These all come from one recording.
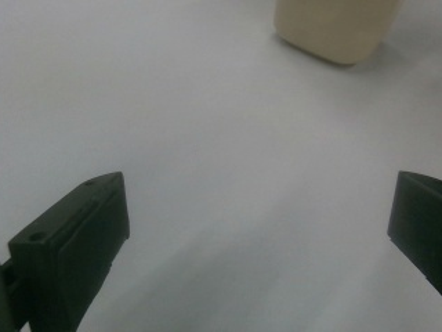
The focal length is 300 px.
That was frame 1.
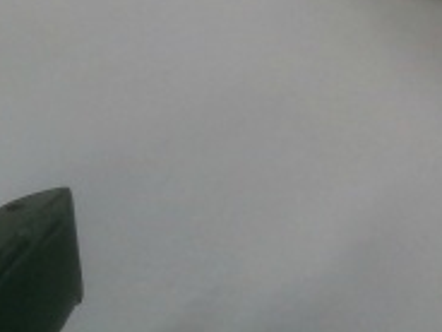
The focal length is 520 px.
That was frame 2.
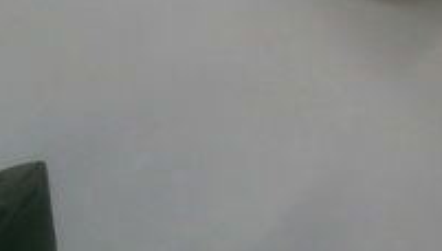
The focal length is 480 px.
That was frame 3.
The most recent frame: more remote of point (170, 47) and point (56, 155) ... Point (170, 47).
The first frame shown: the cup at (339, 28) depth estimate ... 8.0 inches.
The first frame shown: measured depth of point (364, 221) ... 5.9 inches.
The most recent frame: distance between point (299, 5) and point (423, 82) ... 2.6 inches.
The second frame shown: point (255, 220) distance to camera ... 6.0 inches.
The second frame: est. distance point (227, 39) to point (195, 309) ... 4.2 inches.
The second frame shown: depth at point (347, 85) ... 7.3 inches.
